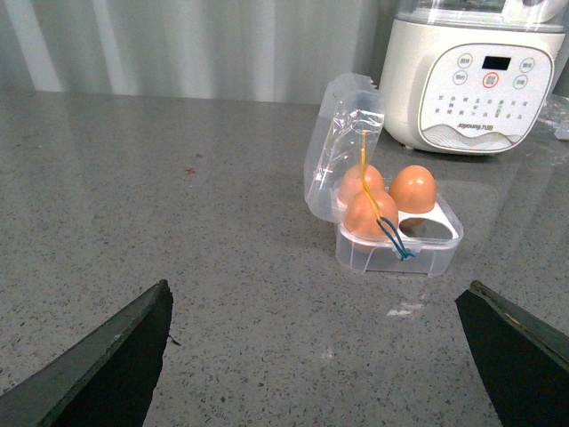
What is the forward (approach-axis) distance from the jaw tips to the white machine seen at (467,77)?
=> 37.3 cm
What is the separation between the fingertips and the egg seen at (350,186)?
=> 17.7 cm
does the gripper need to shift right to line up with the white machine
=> Yes
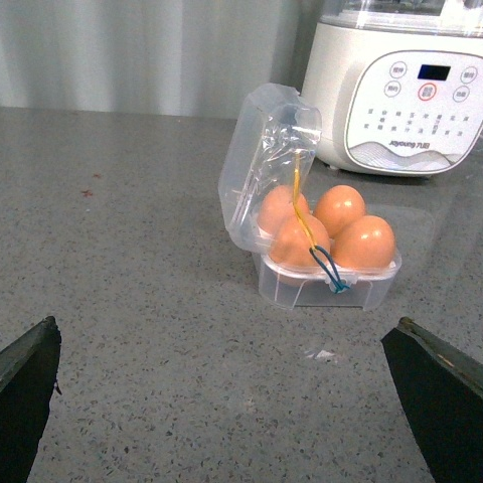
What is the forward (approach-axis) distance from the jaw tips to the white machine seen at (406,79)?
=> 37.2 cm
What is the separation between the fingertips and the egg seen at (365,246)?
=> 19.3 cm
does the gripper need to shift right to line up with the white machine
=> Yes
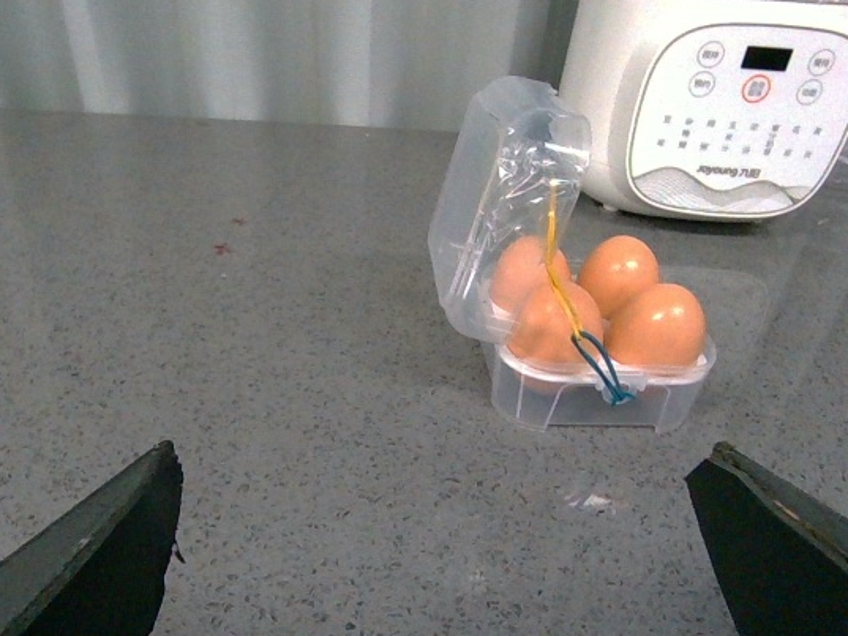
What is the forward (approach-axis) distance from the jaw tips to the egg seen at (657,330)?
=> 14.9 cm
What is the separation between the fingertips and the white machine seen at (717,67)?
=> 43.2 cm
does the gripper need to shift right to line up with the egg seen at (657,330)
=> Yes
